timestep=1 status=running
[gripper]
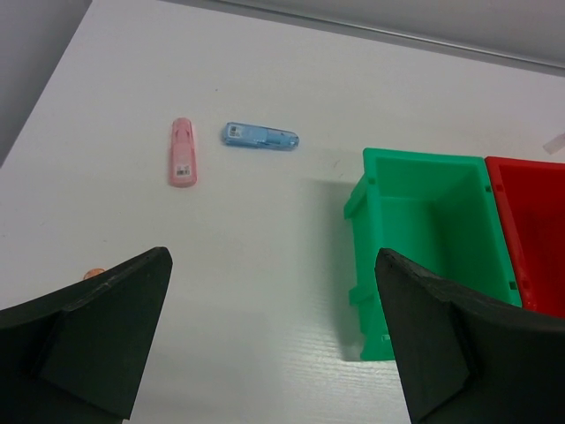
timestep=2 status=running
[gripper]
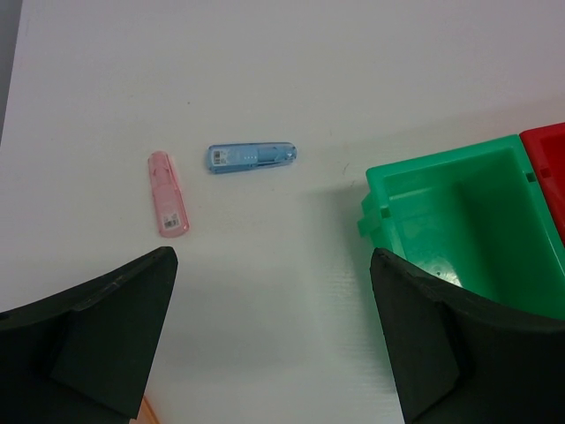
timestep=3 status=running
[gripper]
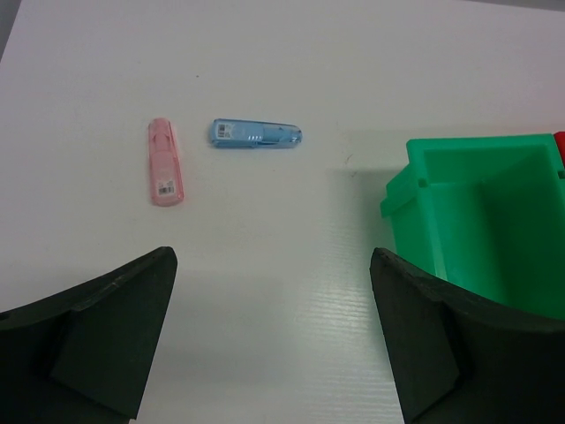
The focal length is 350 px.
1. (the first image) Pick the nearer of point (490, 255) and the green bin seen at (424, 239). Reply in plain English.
Point (490, 255) is in front.
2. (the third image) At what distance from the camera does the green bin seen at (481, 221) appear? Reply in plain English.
The depth is 319 mm.
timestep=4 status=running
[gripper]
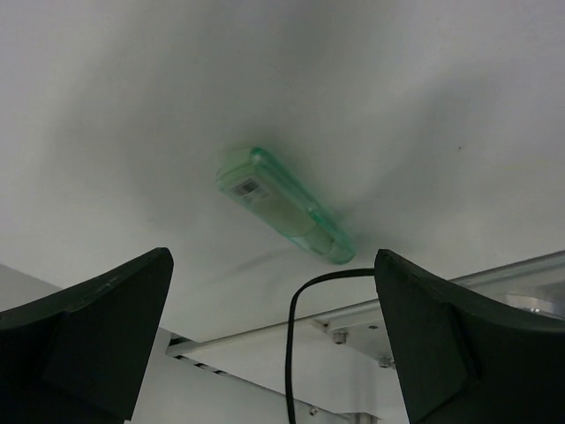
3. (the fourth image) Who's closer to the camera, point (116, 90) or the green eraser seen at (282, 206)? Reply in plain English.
point (116, 90)
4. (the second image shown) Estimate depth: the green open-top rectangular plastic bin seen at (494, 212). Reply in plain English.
It's about 296 mm away.
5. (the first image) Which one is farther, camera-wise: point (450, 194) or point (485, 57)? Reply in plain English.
Point (485, 57) is further.
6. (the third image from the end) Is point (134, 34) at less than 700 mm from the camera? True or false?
True
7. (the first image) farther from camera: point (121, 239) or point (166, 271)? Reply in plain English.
Point (121, 239) is further away.
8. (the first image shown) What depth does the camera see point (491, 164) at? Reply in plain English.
319 mm.
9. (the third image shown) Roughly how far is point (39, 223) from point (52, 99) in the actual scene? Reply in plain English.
That's roughly 123 mm.
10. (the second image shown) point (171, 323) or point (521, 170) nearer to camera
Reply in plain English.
Point (521, 170), I think.
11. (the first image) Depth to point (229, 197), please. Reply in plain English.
Point (229, 197) sits about 363 mm away.
